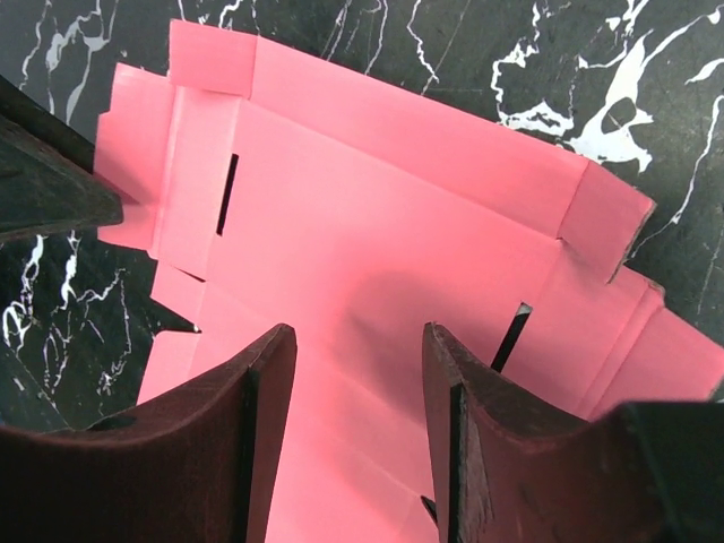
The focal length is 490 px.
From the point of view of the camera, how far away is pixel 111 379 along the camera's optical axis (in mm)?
264

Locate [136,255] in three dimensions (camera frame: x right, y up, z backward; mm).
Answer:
(-109, 8, -240)

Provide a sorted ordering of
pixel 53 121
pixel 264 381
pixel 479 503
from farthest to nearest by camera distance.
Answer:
pixel 53 121
pixel 264 381
pixel 479 503

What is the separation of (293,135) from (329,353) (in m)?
0.081

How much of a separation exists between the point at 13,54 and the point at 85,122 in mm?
75

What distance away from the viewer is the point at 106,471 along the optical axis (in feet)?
0.155

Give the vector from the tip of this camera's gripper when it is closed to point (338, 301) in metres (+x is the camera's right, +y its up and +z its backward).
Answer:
(-0.006, 0.008, -0.028)

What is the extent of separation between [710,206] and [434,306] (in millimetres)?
79

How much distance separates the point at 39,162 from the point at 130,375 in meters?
0.126

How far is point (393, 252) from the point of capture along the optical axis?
0.534 feet

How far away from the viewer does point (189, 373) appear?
222mm

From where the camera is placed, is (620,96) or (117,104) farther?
(117,104)

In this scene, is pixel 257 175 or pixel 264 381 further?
pixel 257 175

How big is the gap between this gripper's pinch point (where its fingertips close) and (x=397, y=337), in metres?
0.022

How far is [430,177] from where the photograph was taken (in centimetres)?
15.3

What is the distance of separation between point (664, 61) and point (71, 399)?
0.323 metres

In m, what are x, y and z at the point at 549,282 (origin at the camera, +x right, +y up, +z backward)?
(0.052, -0.003, -0.135)

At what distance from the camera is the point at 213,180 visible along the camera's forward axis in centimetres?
19.8

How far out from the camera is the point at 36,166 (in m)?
0.167

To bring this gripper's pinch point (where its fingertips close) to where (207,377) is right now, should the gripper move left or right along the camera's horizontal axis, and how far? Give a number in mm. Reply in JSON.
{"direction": "left", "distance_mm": 29}

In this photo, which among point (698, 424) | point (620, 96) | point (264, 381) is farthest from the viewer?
point (620, 96)

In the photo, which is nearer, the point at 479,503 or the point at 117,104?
the point at 479,503

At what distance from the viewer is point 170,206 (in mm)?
207

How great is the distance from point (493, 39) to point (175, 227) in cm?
14.4

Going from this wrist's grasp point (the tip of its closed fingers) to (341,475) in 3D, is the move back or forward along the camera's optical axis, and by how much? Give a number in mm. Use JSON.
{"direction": "forward", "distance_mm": 38}

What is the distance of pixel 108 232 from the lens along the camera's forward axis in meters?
0.210

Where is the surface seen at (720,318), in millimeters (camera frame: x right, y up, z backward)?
(91, -12, -120)
